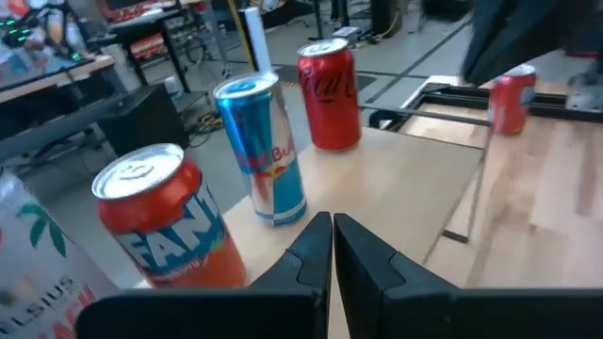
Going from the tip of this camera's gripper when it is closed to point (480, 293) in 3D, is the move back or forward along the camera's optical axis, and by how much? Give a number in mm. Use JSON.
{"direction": "back", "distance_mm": 75}

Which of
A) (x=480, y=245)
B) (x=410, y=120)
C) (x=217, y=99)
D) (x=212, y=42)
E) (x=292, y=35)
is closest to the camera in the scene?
(x=217, y=99)

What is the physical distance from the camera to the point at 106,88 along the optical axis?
245.5 centimetres

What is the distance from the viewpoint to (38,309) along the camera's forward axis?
0.139 meters

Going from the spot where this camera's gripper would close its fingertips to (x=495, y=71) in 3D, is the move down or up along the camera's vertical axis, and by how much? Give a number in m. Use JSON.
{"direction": "up", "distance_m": 0.089}

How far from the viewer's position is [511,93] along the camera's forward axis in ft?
1.774

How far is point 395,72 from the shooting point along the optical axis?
3151mm

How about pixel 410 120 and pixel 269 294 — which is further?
pixel 410 120

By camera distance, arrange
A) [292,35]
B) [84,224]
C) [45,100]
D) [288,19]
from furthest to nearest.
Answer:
[288,19]
[292,35]
[45,100]
[84,224]

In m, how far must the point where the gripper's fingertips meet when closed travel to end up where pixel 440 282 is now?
0.053

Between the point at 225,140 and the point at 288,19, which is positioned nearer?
the point at 225,140

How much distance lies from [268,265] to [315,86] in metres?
0.189

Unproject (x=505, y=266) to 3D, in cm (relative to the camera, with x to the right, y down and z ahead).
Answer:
(24.9, 11.7, 37.4)

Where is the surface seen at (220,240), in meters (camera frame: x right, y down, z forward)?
(-0.057, 0.047, 0.210)

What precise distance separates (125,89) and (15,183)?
279.2 centimetres

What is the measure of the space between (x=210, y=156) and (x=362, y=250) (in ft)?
8.182

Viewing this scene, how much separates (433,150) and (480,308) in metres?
0.344

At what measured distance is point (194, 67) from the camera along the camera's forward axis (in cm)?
394.8

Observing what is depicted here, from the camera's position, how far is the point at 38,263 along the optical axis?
0.453 feet

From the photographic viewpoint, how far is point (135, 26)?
2.688 m

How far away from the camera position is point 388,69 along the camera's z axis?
10.679 ft

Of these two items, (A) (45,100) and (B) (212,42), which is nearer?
(A) (45,100)

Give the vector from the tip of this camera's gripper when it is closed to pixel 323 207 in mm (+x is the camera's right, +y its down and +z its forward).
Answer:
(9, 16, 196)

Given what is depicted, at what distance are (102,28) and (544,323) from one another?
11.904 feet

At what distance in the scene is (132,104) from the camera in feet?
6.792

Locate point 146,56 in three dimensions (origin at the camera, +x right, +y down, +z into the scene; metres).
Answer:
(-1.854, -1.357, 3.559)

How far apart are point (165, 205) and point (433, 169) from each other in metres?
0.264
